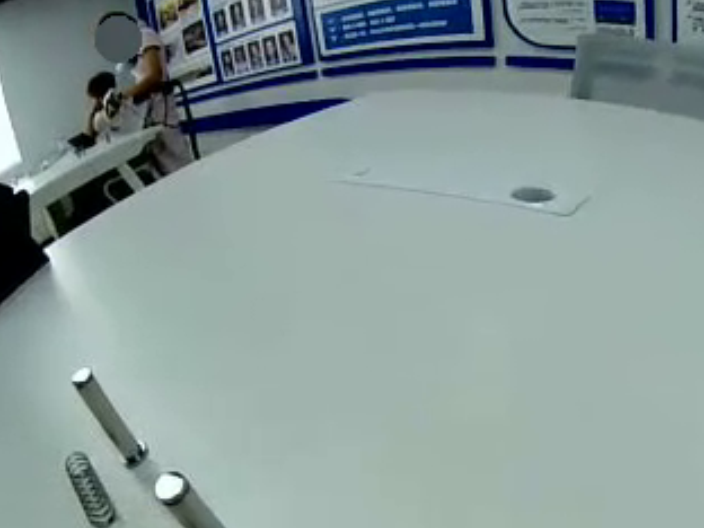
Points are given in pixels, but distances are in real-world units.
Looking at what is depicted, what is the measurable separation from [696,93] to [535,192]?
1.998 ft

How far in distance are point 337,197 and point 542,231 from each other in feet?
0.742

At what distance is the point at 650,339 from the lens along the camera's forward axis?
8.63 inches

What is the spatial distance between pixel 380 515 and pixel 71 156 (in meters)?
3.310

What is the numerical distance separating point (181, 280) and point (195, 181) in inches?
14.90

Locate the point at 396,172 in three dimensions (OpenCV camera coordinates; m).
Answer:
(0.048, -0.106, 0.541)

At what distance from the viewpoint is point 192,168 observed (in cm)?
85.7

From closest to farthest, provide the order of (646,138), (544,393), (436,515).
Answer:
(436,515) → (544,393) → (646,138)

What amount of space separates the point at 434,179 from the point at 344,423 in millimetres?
339

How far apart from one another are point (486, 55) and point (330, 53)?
1054 millimetres

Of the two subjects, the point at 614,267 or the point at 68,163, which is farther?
the point at 68,163

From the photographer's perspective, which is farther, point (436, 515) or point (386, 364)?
point (386, 364)

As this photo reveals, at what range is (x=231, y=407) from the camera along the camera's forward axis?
0.245 meters

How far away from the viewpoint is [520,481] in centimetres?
16.5

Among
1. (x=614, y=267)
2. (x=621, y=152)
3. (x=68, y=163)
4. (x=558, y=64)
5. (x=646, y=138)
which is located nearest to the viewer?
(x=614, y=267)

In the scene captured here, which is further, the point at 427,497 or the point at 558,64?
the point at 558,64

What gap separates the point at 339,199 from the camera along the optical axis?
0.496 m

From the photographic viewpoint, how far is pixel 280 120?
3424 millimetres

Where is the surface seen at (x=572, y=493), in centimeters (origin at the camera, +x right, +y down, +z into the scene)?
(8.4, 8.7, 15.3)

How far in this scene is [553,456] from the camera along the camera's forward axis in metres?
0.171

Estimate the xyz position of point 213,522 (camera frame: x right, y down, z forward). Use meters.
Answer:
(-0.050, 0.083, 0.139)

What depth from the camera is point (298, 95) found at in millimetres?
3163

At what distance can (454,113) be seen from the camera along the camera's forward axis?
0.821m
